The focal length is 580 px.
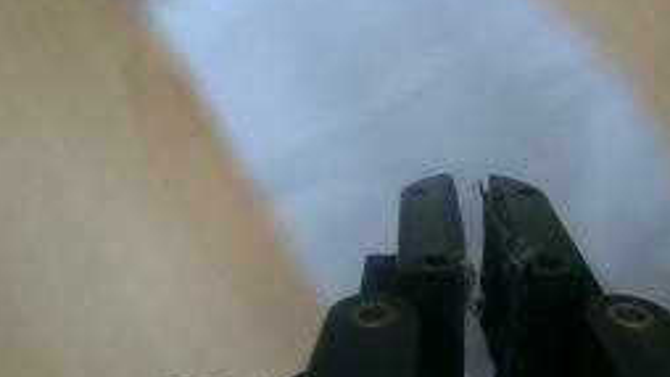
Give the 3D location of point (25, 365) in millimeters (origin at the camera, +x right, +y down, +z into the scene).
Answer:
(-64, 37, 127)

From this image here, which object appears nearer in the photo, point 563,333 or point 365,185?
point 563,333

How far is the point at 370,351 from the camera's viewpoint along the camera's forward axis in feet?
0.215

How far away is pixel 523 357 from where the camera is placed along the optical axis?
75 mm

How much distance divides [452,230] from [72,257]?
0.289 feet

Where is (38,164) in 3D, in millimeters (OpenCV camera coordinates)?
(-66, -5, 139)

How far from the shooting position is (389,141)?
12.7cm

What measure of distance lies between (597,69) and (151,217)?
10.9 cm

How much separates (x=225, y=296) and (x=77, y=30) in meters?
0.076

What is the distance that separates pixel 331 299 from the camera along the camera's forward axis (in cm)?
12.2

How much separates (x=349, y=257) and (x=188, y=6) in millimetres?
76

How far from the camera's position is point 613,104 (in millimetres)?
128

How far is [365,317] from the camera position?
0.073 meters

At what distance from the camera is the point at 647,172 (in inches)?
4.84

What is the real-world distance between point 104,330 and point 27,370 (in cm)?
1.7

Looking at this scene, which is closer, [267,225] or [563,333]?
[563,333]

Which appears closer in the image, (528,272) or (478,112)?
(528,272)

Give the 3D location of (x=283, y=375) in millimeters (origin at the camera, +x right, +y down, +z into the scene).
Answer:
(-10, 39, 120)

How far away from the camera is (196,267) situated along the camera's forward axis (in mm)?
129

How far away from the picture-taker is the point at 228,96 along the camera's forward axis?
13.9 cm

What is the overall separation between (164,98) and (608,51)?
0.106 meters
